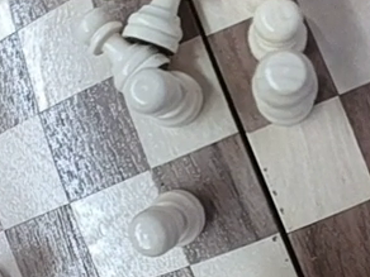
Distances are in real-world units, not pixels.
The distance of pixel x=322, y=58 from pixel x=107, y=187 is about 3 in.
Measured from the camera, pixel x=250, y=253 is 5 in away.
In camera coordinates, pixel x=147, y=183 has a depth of 5 in.
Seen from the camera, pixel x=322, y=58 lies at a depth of 5 in.
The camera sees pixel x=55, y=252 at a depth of 5 in.
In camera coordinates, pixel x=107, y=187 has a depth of 5 in.
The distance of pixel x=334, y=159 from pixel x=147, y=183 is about 2 in.
